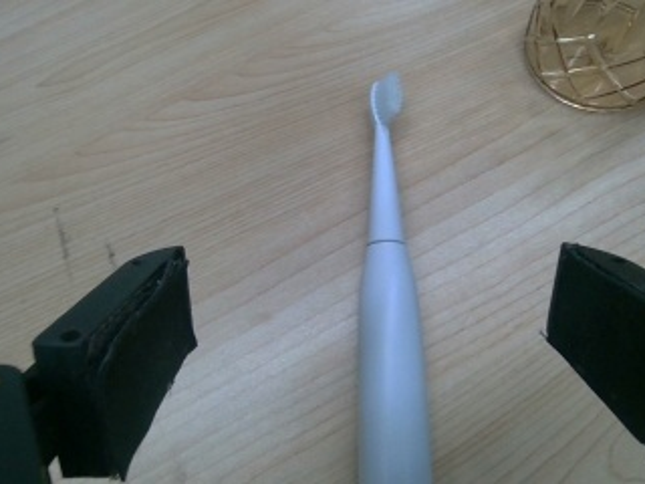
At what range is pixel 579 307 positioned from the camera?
88mm

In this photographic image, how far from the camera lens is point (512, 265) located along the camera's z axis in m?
0.181

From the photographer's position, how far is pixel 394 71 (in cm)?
22.0

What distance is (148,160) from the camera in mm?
217

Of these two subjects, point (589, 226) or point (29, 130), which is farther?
point (29, 130)

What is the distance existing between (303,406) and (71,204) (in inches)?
5.85

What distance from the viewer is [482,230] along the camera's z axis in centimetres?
18.7

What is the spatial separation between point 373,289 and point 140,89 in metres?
0.168

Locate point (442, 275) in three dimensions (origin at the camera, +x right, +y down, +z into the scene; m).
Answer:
(0.050, 0.014, 0.183)

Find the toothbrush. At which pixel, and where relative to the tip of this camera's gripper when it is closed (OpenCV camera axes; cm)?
[388,303], offset (1.3, 1.6, 4.7)

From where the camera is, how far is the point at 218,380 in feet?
0.585

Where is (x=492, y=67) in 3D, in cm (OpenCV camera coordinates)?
(8.4, -8.6, 21.4)

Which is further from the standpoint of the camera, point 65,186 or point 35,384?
point 65,186

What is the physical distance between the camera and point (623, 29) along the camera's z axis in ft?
0.539

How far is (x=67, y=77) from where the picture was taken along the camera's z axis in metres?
0.241

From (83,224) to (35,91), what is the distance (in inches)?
3.66

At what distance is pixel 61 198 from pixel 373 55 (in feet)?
0.568

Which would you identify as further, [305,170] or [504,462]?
[305,170]
